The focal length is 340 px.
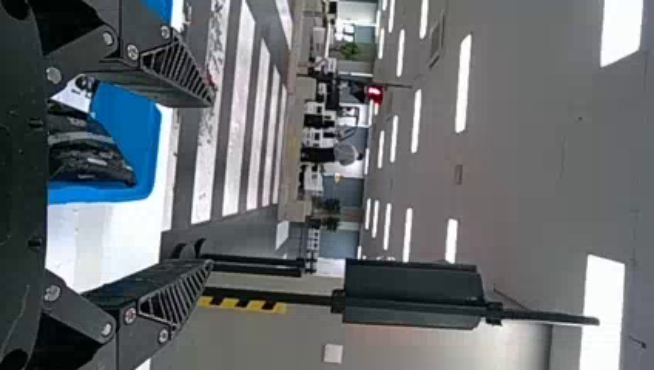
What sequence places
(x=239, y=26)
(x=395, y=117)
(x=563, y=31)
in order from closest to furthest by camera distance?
1. (x=563, y=31)
2. (x=239, y=26)
3. (x=395, y=117)

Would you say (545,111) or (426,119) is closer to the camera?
(545,111)

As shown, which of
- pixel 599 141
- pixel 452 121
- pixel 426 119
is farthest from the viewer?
pixel 426 119

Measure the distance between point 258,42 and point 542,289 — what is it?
12.275 ft

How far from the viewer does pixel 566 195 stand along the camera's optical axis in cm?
225.7

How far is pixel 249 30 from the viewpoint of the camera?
139.42 inches

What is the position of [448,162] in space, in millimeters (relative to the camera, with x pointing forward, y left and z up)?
(4583, -1651, 282)

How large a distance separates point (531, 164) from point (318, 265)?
9.427m

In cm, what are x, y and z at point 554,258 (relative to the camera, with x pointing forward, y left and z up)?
(232.5, -159.1, -52.9)

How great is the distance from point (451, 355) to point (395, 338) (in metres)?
0.389

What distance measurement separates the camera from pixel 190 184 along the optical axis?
2.419 meters

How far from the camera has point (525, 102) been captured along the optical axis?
2.839m

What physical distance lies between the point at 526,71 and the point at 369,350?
102.43 inches

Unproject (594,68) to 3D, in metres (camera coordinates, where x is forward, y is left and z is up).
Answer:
(2.096, -1.691, 0.728)

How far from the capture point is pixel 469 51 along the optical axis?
161.28 inches

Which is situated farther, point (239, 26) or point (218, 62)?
point (239, 26)

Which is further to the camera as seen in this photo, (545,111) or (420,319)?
(545,111)

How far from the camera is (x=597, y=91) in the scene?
2.053m

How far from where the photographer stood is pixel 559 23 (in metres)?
2.468

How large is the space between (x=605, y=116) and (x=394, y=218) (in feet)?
19.477

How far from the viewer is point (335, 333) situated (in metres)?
2.287

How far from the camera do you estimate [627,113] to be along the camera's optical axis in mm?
1834

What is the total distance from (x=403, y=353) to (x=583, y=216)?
146.6cm
